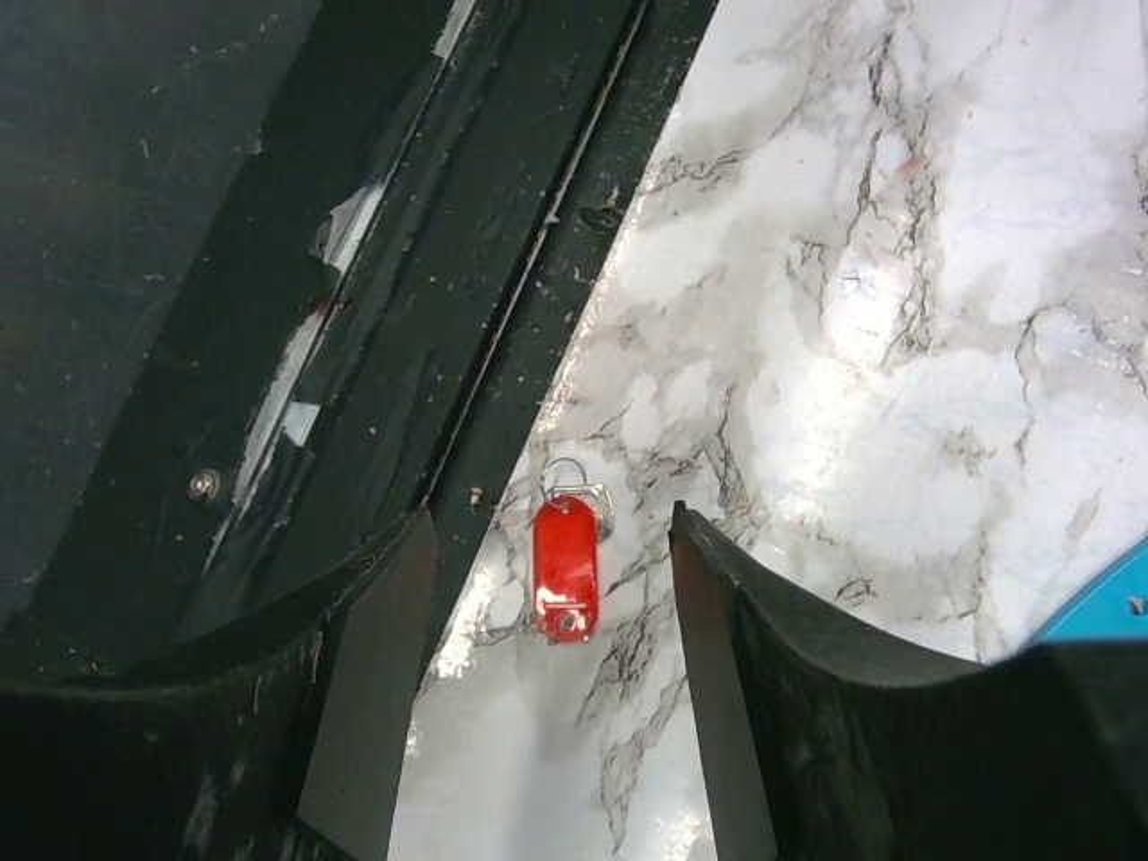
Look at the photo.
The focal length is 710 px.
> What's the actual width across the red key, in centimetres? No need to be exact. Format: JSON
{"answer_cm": 2}
